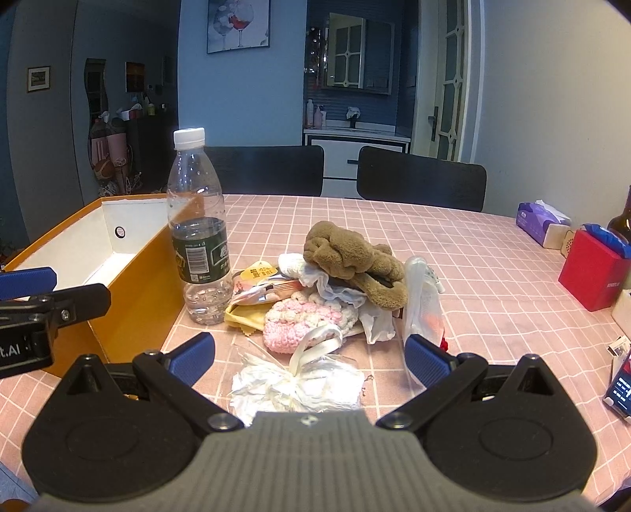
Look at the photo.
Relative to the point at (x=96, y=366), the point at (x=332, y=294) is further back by 0.25 m.
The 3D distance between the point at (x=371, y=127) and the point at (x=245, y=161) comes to 1.89 m.
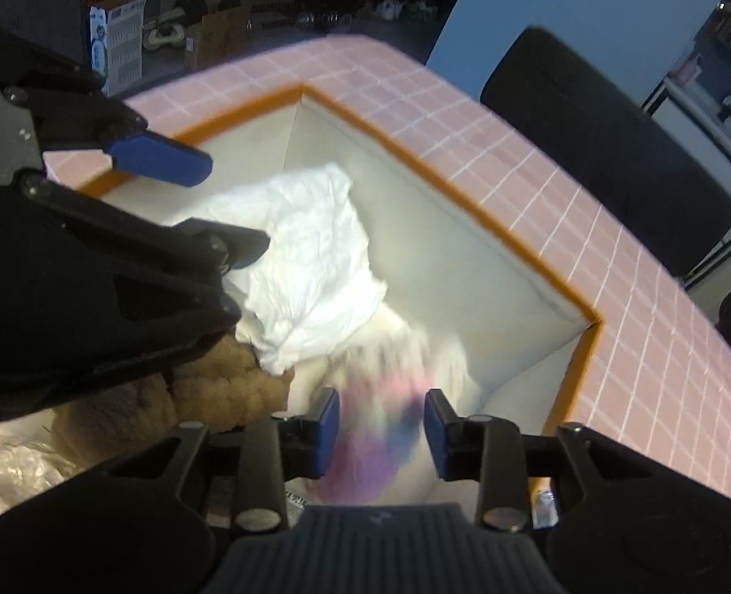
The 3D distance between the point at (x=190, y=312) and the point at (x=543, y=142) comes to 0.56 m.
